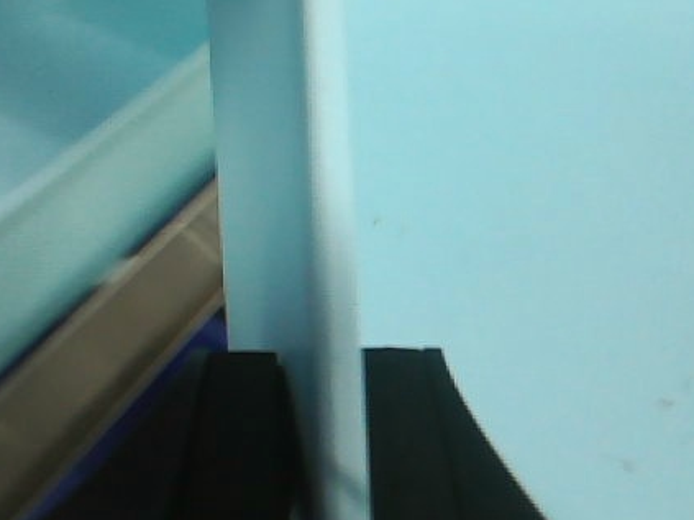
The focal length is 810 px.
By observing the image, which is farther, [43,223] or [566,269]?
[43,223]

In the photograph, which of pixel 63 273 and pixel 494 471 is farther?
pixel 63 273

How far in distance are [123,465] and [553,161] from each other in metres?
0.164

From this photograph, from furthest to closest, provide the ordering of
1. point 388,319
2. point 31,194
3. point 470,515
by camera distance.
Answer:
point 31,194
point 388,319
point 470,515

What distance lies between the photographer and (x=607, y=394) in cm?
20.7

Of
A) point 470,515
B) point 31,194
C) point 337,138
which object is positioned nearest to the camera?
point 470,515

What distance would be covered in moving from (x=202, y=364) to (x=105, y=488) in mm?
31

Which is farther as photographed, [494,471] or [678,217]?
[678,217]

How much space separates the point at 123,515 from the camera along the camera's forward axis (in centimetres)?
7.8

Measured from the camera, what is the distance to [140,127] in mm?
372

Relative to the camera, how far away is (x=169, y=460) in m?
0.088

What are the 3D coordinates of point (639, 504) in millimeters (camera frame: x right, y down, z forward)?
(67, 56, 201)

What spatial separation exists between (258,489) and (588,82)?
174 mm

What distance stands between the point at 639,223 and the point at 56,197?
23.5 centimetres

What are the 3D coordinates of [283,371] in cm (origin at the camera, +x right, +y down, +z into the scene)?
(-0.9, 1.5, 11.3)

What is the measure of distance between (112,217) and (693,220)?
0.873 ft

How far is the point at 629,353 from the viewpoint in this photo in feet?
0.695

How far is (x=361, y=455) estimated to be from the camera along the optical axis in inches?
3.56

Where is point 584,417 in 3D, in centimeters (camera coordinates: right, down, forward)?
(5.7, 3.7, 20.4)

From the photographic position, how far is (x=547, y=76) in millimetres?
223

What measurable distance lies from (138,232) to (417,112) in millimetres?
244

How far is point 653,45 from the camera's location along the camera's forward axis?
22.9 centimetres

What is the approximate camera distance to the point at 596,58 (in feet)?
0.746
